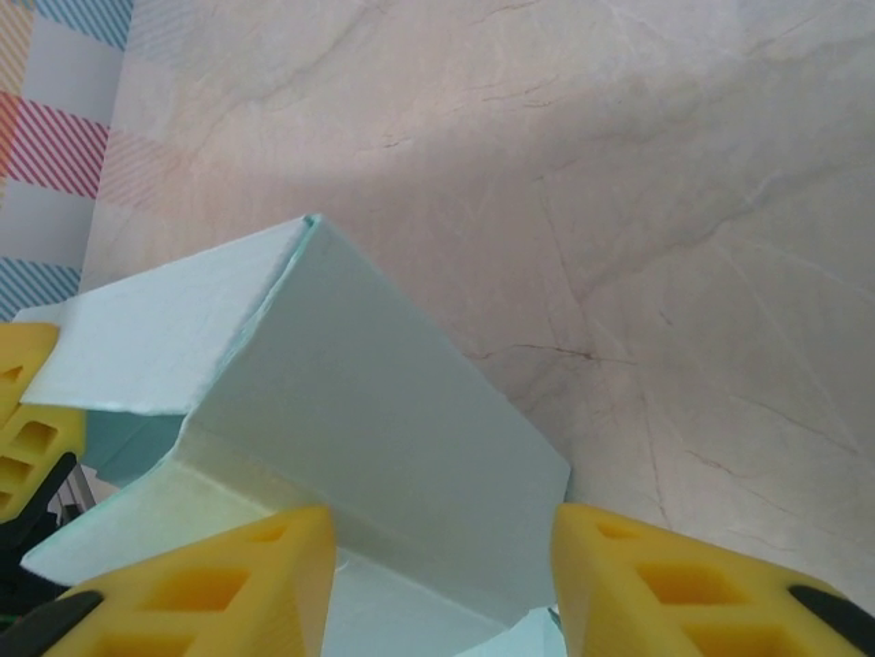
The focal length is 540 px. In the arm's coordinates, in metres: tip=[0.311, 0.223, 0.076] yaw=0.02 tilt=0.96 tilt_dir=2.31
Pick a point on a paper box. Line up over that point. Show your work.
Paper box: pixel (256, 377)
Spot straight below the gripper: (613, 500)
Offset right in the picture ≈ -0.010 m
Offset up in the picture ≈ 0.026 m
Picture right, in the arm's axes = (cos(yaw), sin(yaw)) = (cos(0.02), sin(0.02)) = (1.000, 0.020)
Picture up, in the arm's axes = (-sin(yaw), cos(yaw)) = (-0.020, 1.000)
Move = offset right * picture right + offset up * picture up = -0.010 * (1.000, 0.020) + 0.026 * (-0.020, 1.000) = (-0.011, 0.026) m
Goal = tip + move = (0.311, 0.223) + (-0.011, 0.026) = (0.300, 0.249) m
Length of the move = sqrt((-0.011)^2 + 0.026^2) = 0.028 m
Lined up before moving (within 0.02 m)? 0.028 >= 0.02, so no
